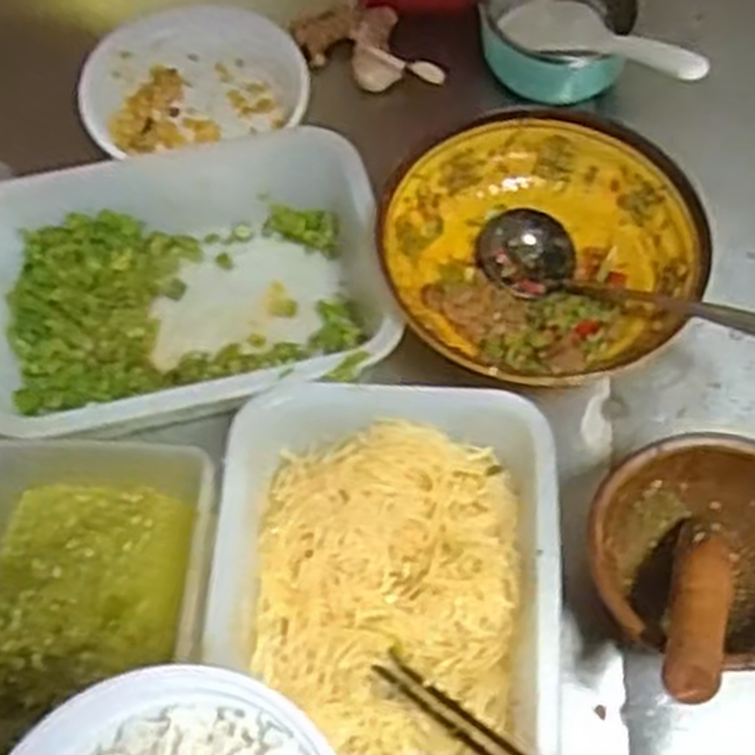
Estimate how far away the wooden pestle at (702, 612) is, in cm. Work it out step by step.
Opposite edges: (710, 528), (687, 703)
Physical size ≈ 10.1 cm
Size in the image = √((710 - 687)² + (703 - 528)²) = 177 px
Focal length ≈ 1050 px
Distance = focal length · physical size / size in the image = 1050 · 10.1 / 177 = 59.9 cm
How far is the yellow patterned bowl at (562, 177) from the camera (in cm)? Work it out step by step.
Opposite edges: (377, 245), (713, 245)
Physical size ≈ 23.8 cm
Size in the image = 713 - 377 = 336 px
Distance = focal length · physical size / size in the image = 1050 · 23.8 / 336 = 74.4 cm
